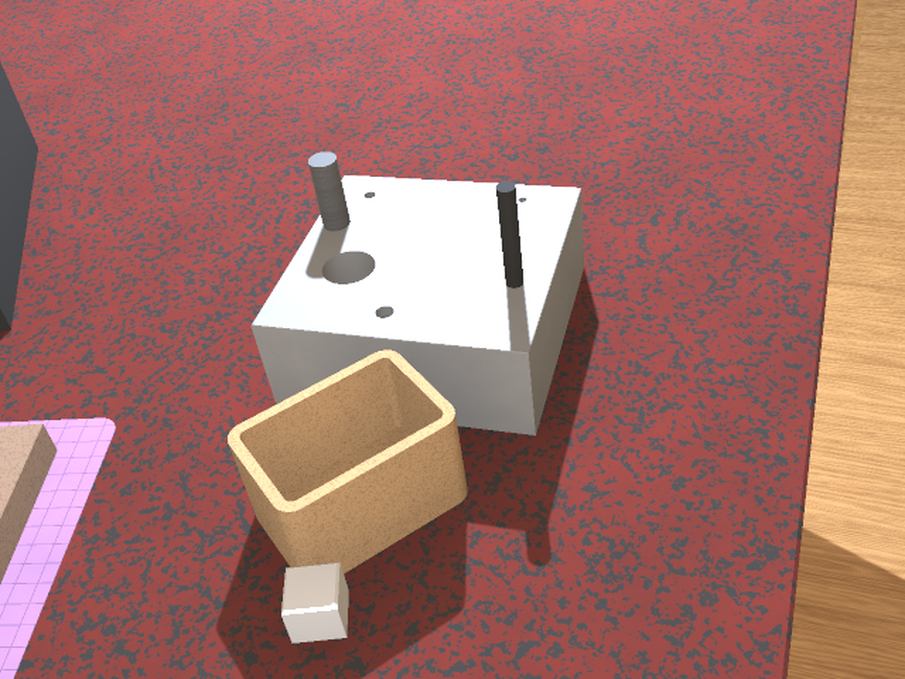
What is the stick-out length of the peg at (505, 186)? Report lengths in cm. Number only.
6
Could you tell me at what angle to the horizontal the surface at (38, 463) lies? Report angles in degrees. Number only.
90
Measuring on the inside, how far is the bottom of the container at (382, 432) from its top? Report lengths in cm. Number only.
5
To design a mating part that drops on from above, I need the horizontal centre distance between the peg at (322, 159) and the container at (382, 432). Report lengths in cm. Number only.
16
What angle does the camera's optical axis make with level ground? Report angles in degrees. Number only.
41
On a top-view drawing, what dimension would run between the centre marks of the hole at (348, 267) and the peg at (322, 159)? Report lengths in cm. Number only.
4
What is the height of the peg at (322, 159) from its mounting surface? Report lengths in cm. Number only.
4
